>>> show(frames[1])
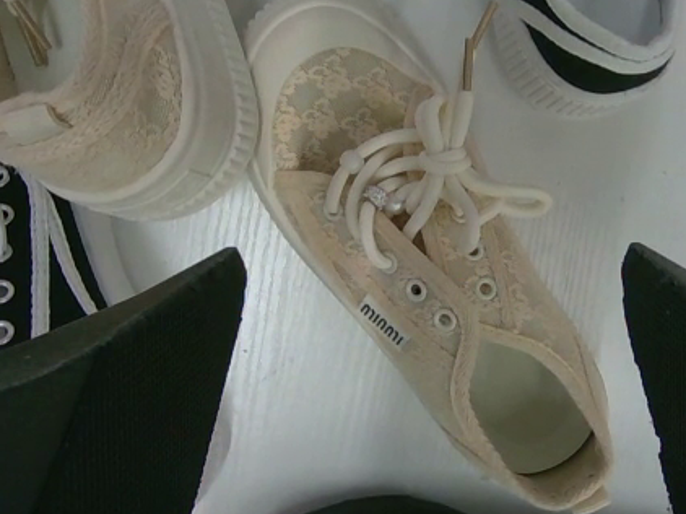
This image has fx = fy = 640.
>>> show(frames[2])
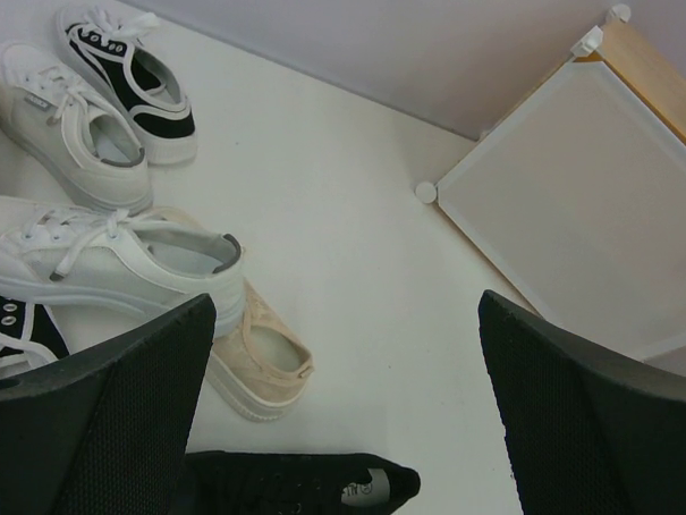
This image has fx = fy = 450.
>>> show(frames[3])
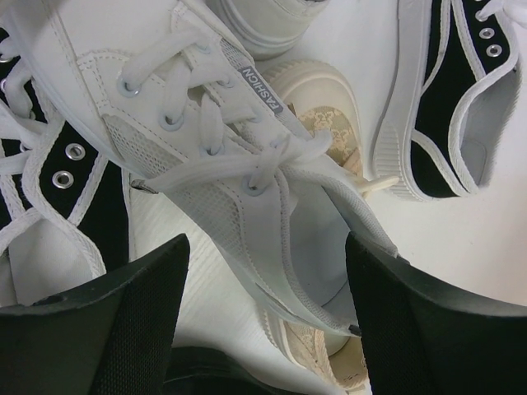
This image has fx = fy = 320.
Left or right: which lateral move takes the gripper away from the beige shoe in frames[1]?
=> right
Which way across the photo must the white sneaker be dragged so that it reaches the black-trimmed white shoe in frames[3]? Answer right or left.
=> left
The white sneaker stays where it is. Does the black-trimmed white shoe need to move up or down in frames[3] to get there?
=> up
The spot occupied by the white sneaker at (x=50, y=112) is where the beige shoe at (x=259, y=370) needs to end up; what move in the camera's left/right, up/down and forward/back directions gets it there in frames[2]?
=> left: 216 mm / up: 245 mm / forward: 39 mm
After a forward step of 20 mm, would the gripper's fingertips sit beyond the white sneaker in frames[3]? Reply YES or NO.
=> NO
